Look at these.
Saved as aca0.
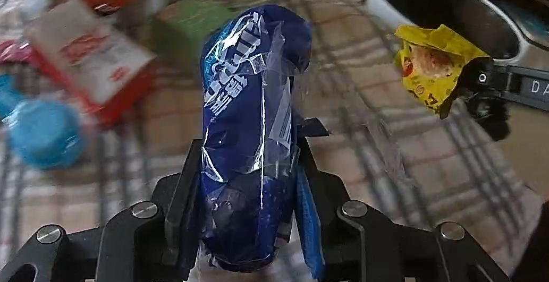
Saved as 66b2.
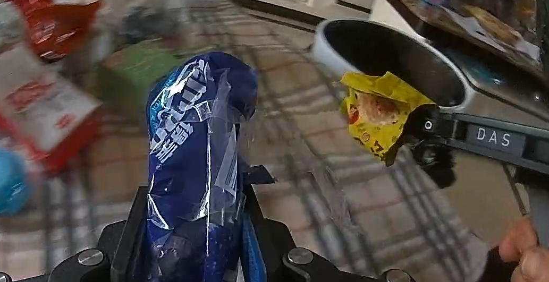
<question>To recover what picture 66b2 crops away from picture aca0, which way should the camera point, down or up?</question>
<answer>Down</answer>
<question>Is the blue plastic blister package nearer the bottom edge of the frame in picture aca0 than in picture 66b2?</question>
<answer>No</answer>
